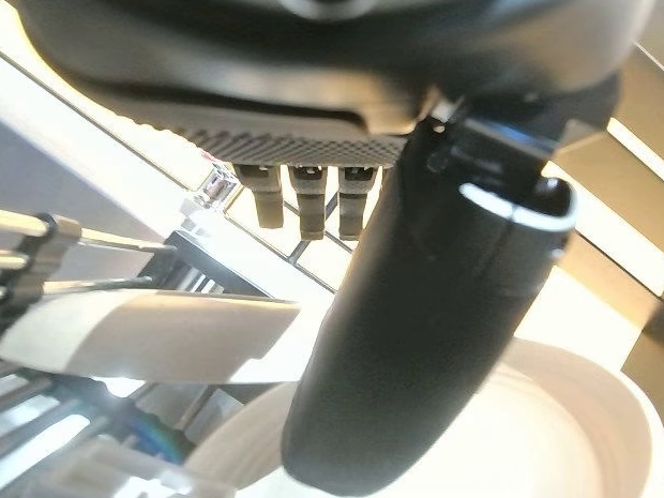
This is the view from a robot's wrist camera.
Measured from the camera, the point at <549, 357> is 5.4 inches away.
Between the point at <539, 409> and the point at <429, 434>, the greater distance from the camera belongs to the point at <539, 409>.
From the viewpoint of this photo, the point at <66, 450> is 5.3 inches away.
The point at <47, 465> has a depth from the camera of 4.9 inches.
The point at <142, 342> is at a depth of 5.5 inches.
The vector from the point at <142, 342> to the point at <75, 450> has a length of 1.9 inches.
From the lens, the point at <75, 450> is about 5.3 inches away.
